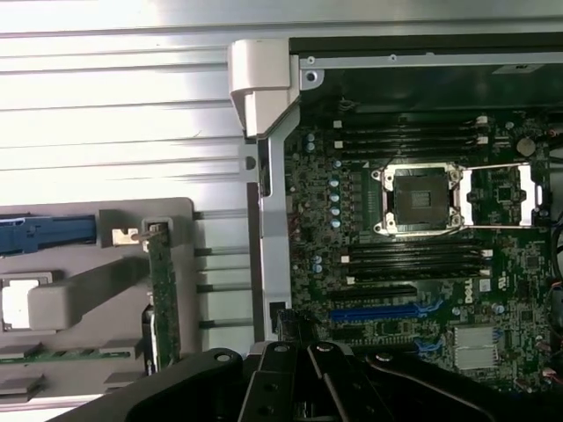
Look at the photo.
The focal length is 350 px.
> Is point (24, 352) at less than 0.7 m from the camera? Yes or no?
Yes.
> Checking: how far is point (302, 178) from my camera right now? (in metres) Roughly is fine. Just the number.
0.36
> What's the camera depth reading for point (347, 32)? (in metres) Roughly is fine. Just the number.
0.37
